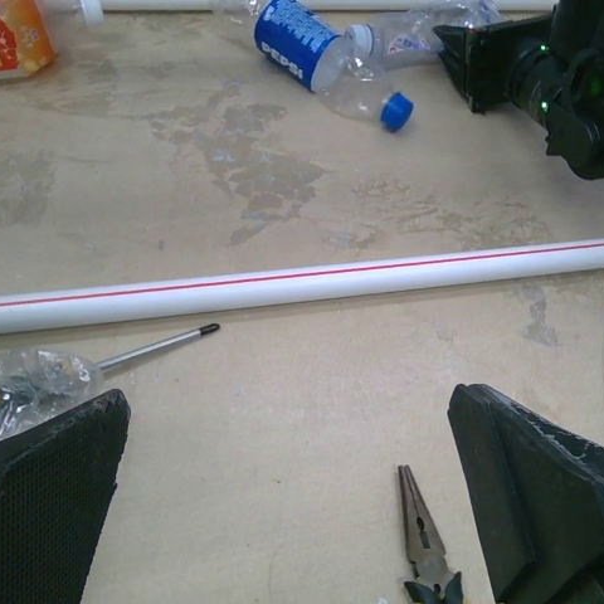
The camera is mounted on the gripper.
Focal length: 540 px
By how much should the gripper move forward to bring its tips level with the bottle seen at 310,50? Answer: About 0.432 m
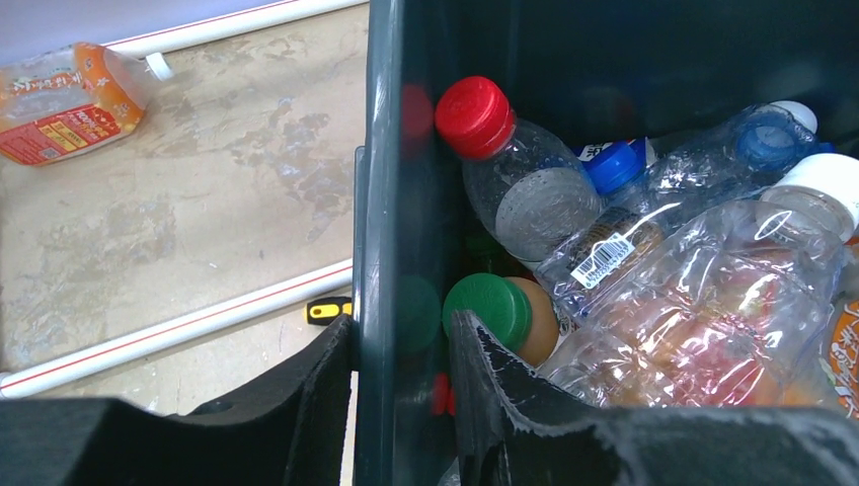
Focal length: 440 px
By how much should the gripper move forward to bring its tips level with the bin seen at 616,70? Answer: About 0.149 m
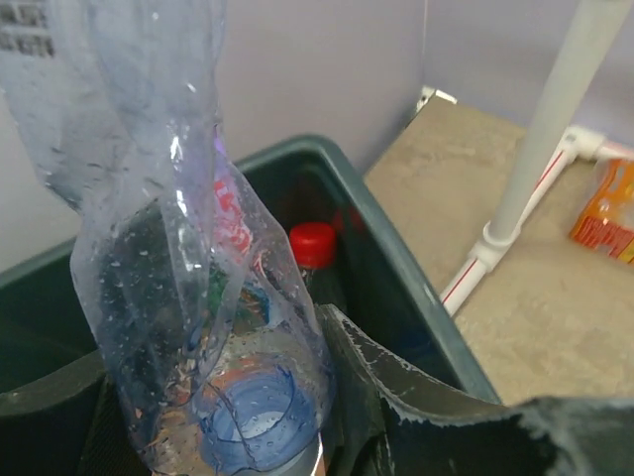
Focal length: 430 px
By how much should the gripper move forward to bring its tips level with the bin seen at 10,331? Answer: About 0.063 m
